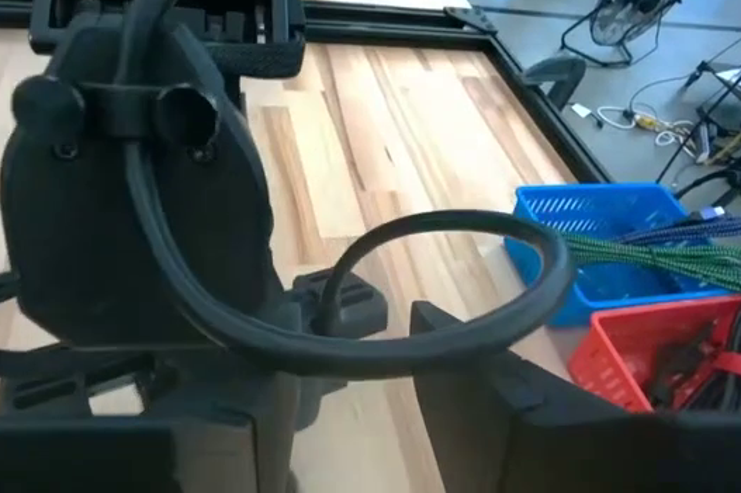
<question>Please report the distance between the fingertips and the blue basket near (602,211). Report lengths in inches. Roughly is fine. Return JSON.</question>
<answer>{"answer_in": 15}</answer>
